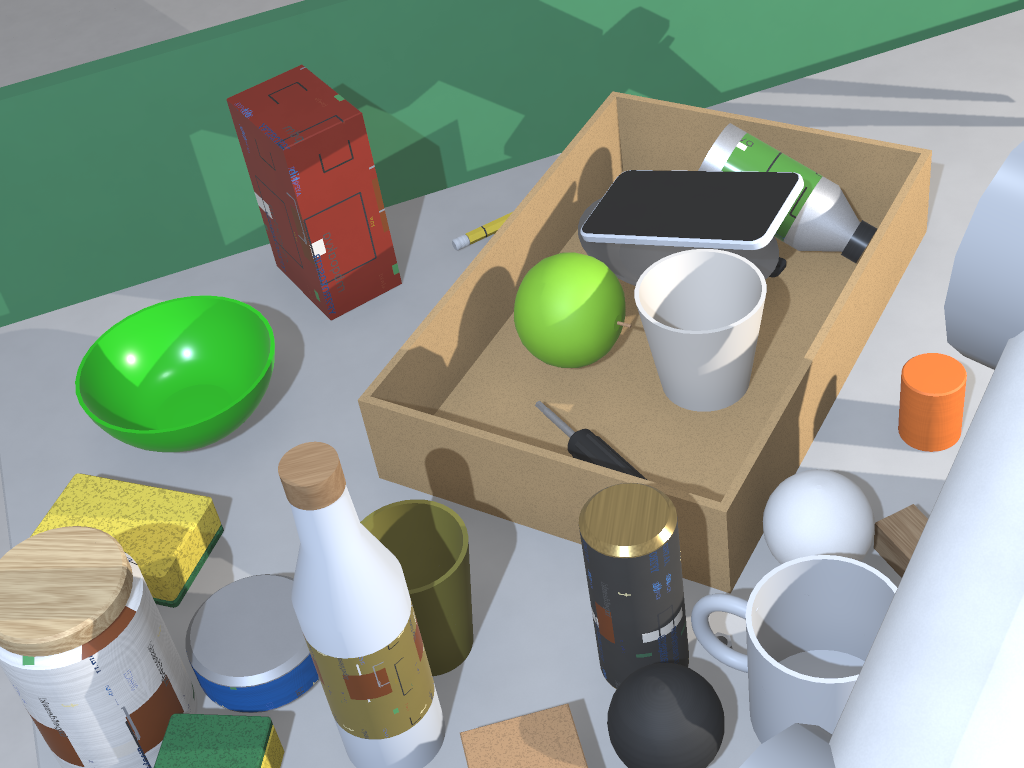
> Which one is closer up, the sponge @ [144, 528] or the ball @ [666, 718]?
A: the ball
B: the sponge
A
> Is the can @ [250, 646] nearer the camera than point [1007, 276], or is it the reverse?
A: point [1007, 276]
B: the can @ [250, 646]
A
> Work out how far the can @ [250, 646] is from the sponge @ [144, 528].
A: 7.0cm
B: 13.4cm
B
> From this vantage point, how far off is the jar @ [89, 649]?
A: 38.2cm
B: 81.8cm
B
